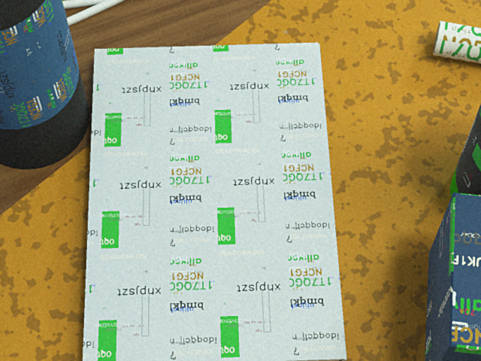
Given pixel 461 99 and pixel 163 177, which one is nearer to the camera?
pixel 163 177

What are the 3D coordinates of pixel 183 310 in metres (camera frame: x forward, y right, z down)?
(0.470, -0.026, 0.060)

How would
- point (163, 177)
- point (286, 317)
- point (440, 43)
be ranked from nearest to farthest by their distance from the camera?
point (286, 317)
point (163, 177)
point (440, 43)

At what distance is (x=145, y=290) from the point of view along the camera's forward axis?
475mm

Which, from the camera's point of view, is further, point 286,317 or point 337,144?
point 337,144

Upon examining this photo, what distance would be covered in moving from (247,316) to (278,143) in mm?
93

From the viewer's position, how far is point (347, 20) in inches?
22.13

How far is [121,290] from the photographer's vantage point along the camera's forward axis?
0.475 metres

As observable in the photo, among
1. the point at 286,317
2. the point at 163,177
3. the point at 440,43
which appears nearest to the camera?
the point at 286,317

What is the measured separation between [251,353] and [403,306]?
0.078 m

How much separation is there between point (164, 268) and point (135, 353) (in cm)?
4.3

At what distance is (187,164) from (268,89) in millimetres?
60

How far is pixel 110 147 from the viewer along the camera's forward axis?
511 mm

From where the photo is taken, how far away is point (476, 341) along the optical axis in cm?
40.7

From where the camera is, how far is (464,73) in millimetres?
546

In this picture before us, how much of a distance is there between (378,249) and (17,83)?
0.188 m

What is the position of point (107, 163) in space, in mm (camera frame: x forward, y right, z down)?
(506, -66, -8)

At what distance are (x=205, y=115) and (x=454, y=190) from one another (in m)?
0.130

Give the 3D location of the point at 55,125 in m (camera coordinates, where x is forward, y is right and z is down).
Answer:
(0.495, -0.090, -0.026)

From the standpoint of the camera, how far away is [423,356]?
473 millimetres

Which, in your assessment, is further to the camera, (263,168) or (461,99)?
(461,99)

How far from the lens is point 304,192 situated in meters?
0.499

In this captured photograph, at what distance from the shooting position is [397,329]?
1.572 feet
